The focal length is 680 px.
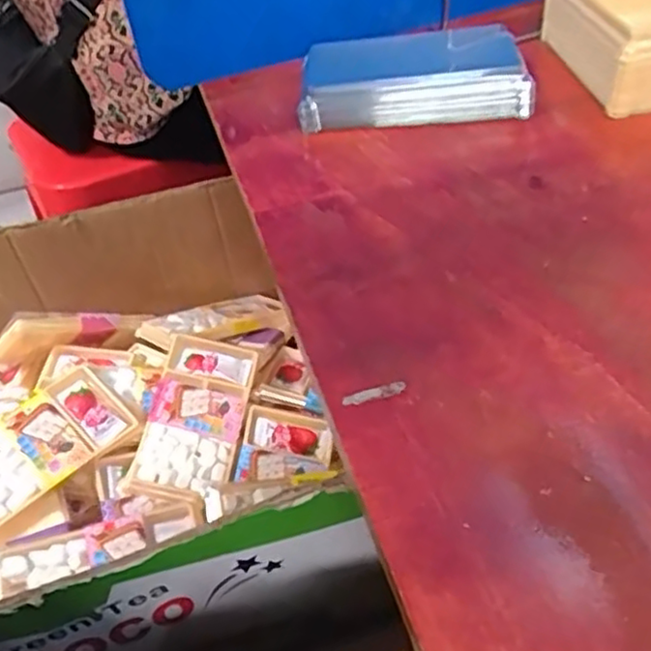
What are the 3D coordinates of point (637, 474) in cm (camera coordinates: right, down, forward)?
(10.3, 4.9, 21.4)

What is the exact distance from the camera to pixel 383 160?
39.8cm

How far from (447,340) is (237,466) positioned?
0.281 meters

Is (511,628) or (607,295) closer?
(511,628)

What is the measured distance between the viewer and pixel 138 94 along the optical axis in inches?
33.03

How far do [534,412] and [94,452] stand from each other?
364 mm

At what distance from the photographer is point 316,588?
1.531ft

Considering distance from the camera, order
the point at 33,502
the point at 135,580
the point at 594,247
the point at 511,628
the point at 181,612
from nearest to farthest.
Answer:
1. the point at 511,628
2. the point at 594,247
3. the point at 135,580
4. the point at 181,612
5. the point at 33,502

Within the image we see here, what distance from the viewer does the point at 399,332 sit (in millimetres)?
277

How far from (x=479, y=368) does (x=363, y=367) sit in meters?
0.045

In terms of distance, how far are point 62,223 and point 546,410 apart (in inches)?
19.67

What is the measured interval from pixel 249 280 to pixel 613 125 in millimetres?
395

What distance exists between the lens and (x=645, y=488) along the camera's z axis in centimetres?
20.9

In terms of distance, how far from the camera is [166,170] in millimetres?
888

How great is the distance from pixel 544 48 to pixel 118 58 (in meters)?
0.508

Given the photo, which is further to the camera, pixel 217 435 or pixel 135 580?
pixel 217 435

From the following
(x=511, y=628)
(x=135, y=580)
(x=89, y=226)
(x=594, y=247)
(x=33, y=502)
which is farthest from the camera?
(x=89, y=226)

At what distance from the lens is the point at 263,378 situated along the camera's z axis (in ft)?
1.969

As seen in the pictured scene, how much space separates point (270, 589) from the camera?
443 mm

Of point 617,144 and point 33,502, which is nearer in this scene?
point 617,144

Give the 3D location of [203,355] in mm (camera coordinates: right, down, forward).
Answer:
(-98, 25, 555)

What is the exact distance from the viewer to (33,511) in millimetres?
481

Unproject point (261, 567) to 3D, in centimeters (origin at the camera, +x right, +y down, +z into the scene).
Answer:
(-4.0, 15.2, 41.9)
